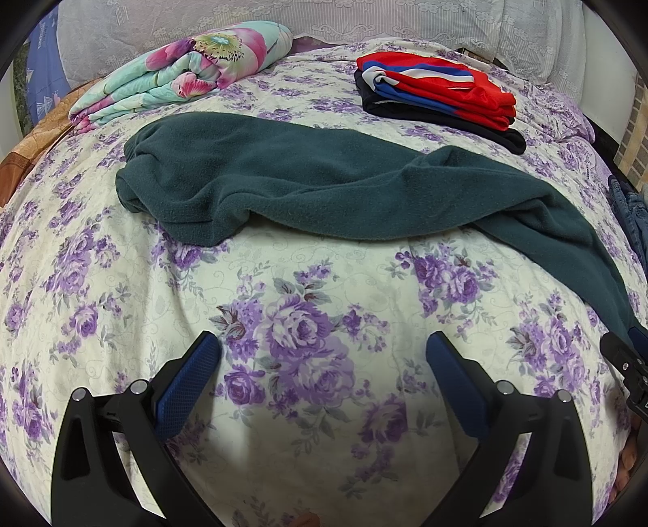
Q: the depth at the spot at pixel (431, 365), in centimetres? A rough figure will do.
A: approximately 9 centimetres
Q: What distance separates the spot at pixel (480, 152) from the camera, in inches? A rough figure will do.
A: approximately 8 inches
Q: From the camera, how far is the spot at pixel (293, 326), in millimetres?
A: approximately 105 millimetres
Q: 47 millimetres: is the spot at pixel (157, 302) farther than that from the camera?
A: yes
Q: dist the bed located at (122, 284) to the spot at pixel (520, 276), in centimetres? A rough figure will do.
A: approximately 23 centimetres
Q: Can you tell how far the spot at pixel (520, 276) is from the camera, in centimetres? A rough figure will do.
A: approximately 12 centimetres
